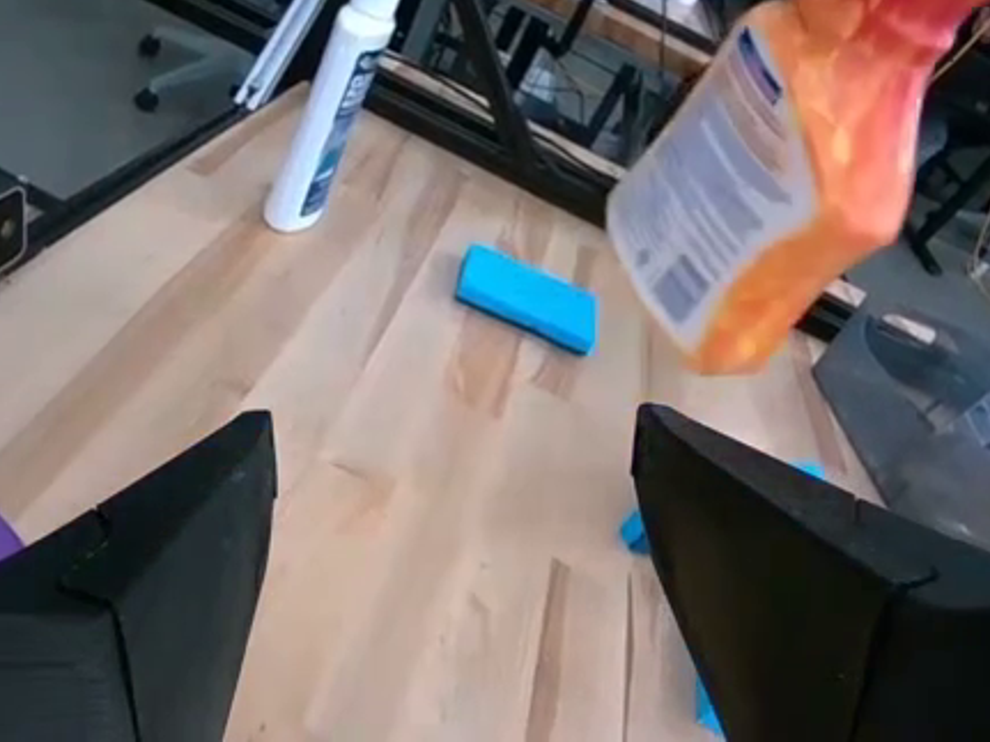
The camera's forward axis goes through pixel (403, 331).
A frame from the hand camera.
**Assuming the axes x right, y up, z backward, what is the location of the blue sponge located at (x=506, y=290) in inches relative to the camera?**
(3.0, 0.9, -20.9)

